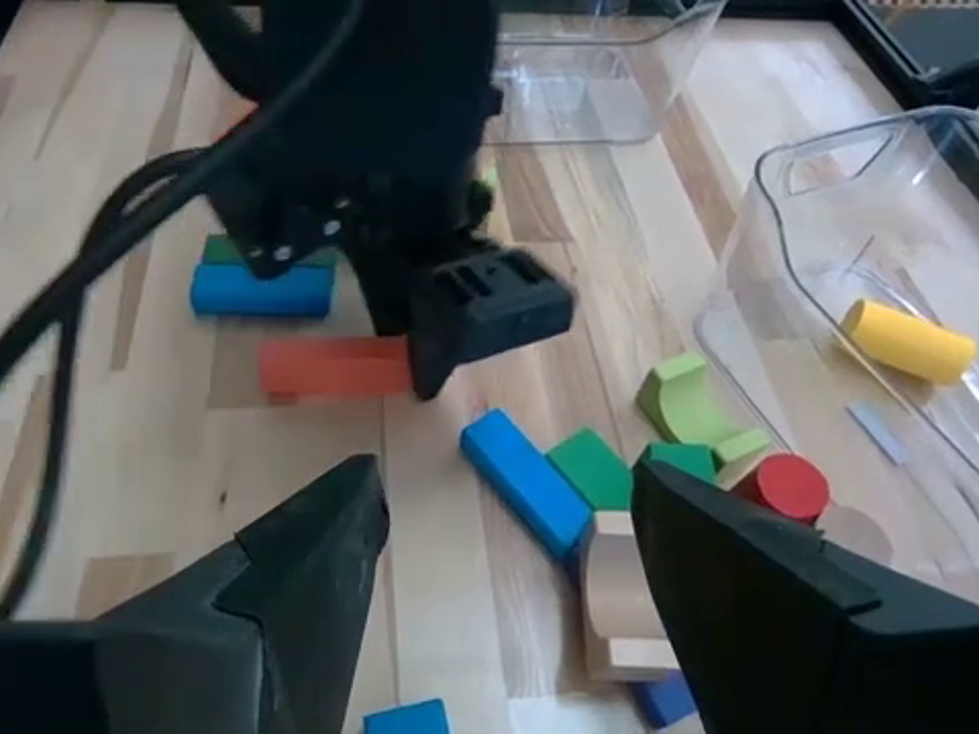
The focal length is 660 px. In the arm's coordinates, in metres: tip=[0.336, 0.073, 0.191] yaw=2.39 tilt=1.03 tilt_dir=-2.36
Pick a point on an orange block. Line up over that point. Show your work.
Orange block: at (353, 365)
Spot straight below the gripper: (451, 702)
Gap right in the image ≈ -0.050 m
Gap up in the image ≈ 0.155 m
Image right, in the arm's axes = (cos(yaw), sin(yaw)) = (cos(2.39), sin(2.39)) = (-0.731, 0.683)
Image up, in the arm's axes = (-sin(yaw), cos(yaw)) = (-0.683, -0.731)
Move = gap right · image right + gap up · image up = -0.050 · (-0.731, 0.683) + 0.155 · (-0.683, -0.731) = (-0.069, -0.147) m
Target = tip + move = (0.336, 0.073) + (-0.069, -0.147) = (0.267, -0.074) m
Distance to move = √((-0.069)² + (-0.147)²) = 0.162 m
Already lined up (within 0.02 m)? 0.162 ≥ 0.02, so no
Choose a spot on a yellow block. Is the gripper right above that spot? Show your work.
Yellow block: at (902, 339)
Spot straight below the gripper: (451, 702)
Gap right in the image ≈ 0.250 m
Gap up in the image ≈ 0.185 m
Image right, in the arm's axes = (cos(yaw), sin(yaw)) = (cos(2.39), sin(2.39)) = (-0.731, 0.683)
Image up, in the arm's axes = (-sin(yaw), cos(yaw)) = (-0.683, -0.731)
Move = gap right · image right + gap up · image up = 0.250 · (-0.731, 0.683) + 0.185 · (-0.683, -0.731) = (-0.309, 0.036) m
Target = tip + move = (0.336, 0.073) + (-0.309, 0.036) = (0.027, 0.109) m
Distance to move = √((-0.309)² + 0.036²) = 0.311 m
Lined up (within 0.02 m)? 0.311 ≥ 0.02, so no
